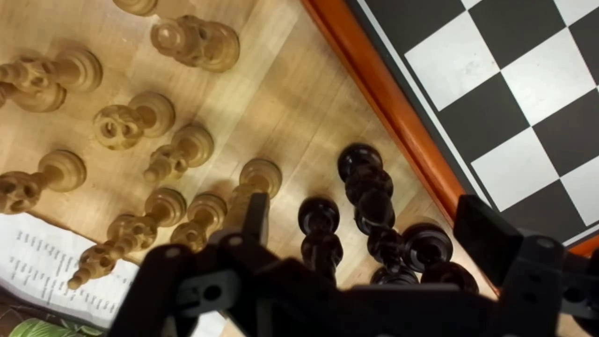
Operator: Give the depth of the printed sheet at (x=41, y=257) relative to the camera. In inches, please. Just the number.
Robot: 10.7
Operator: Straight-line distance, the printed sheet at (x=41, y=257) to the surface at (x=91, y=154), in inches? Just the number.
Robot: 3.9
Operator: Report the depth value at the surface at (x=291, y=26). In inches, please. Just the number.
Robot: 8.4
